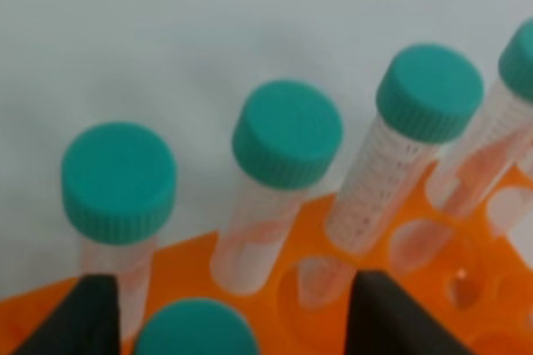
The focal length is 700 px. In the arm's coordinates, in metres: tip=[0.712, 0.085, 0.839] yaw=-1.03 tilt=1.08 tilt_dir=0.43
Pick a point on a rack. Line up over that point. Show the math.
Rack: pixel (187, 269)
Spot straight below the gripper: below the picture
Error right in the picture ≈ 0.000 m
Error up in the picture ≈ 0.035 m
Picture right, in the arm's axes = (cos(yaw), sin(yaw)) = (cos(-1.03), sin(-1.03)) = (0.515, -0.857)
Picture up, in the arm's axes = (-sin(yaw), cos(yaw)) = (0.857, 0.515)
Move = error right × picture right + error up × picture up = 0.000 × (0.515, -0.857) + 0.035 × (0.857, 0.515) = (0.030, 0.018) m
New position = tip + move = (0.712, 0.085) + (0.030, 0.018) = (0.742, 0.103) m
Distance to move = √(0.030² + 0.018²) = 0.035 m
Lined up before moving (within 0.02 m)? 0.035 ≥ 0.02, so no
